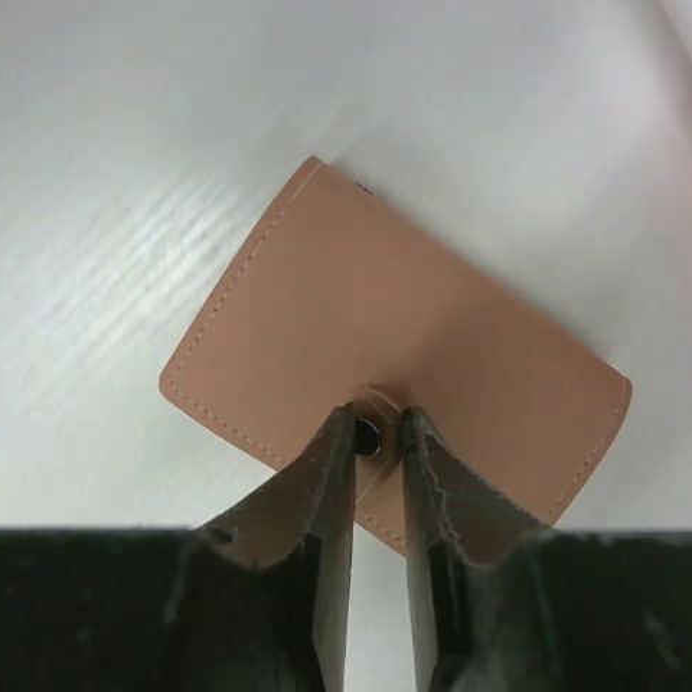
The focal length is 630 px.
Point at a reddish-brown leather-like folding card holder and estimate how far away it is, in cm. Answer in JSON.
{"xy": [348, 316], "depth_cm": 15.9}
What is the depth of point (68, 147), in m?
0.17
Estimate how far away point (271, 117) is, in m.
0.17
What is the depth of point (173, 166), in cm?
17.2
